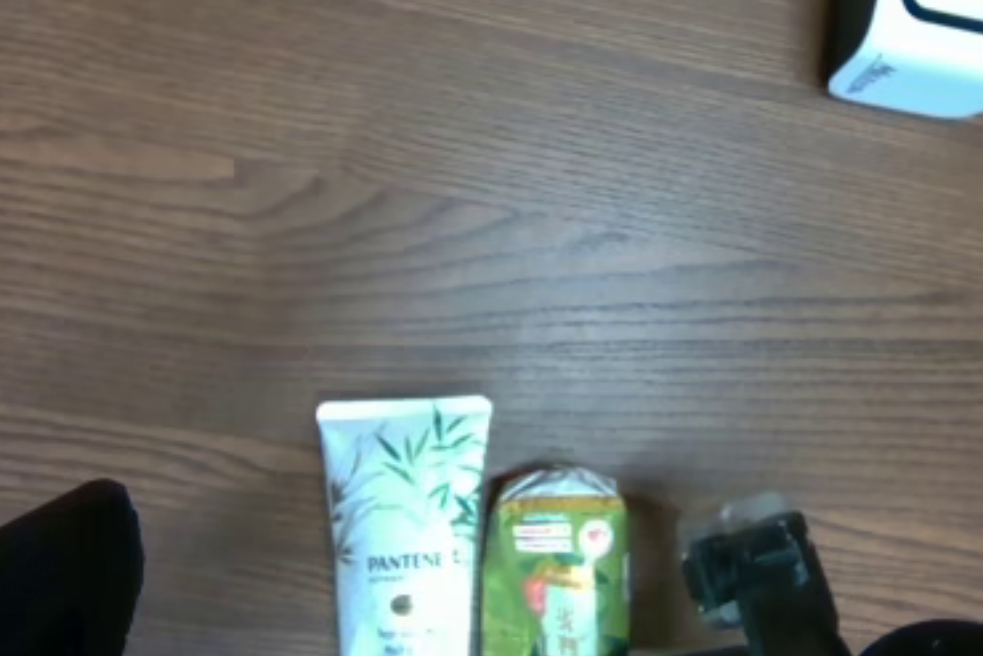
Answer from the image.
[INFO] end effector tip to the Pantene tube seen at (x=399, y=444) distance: 30.6 centimetres
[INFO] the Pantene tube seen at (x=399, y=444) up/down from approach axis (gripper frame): down 18.4 centimetres
